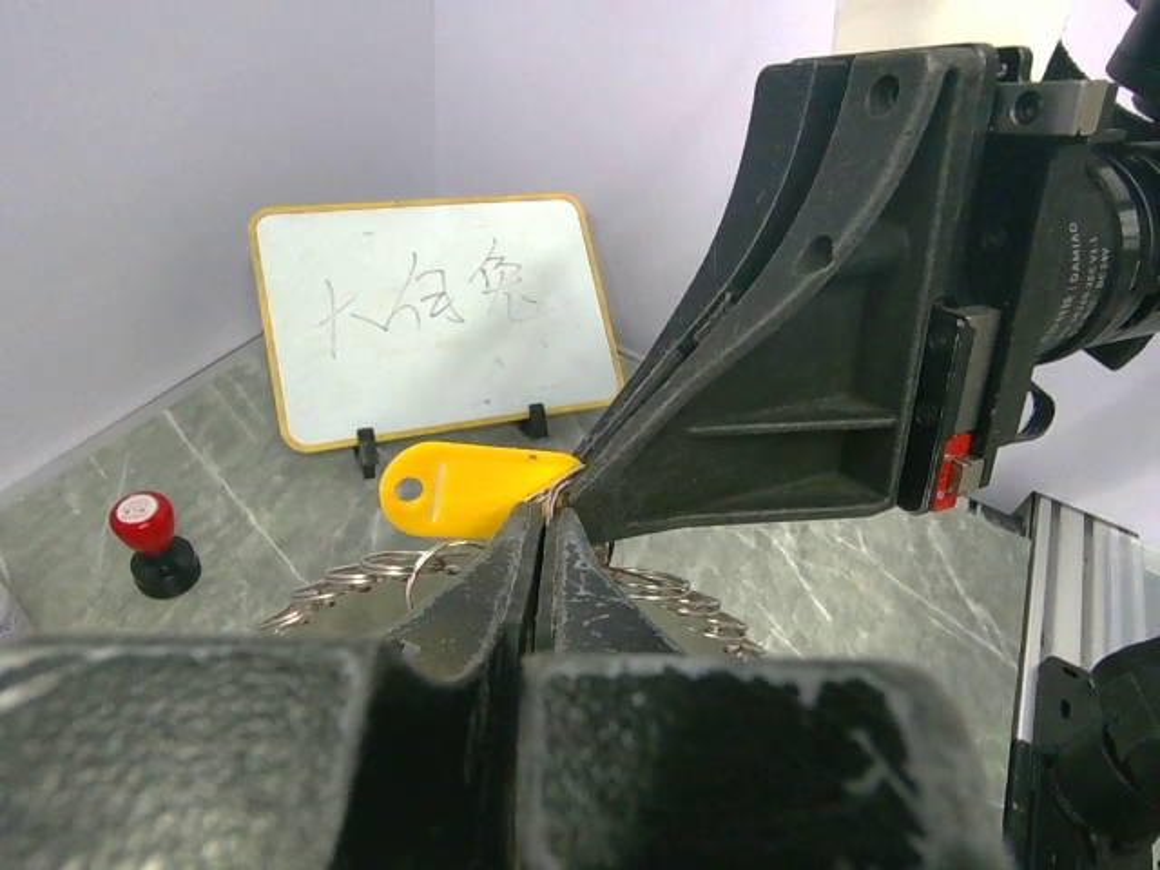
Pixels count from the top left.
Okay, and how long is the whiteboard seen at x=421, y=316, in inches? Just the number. 11.8
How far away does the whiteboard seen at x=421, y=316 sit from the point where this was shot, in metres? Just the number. 0.617
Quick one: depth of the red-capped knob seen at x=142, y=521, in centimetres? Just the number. 44.2
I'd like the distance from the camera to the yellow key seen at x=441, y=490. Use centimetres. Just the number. 15.1
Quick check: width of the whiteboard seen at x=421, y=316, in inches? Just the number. 8.2
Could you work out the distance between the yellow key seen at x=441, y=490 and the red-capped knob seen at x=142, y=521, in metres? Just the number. 0.382
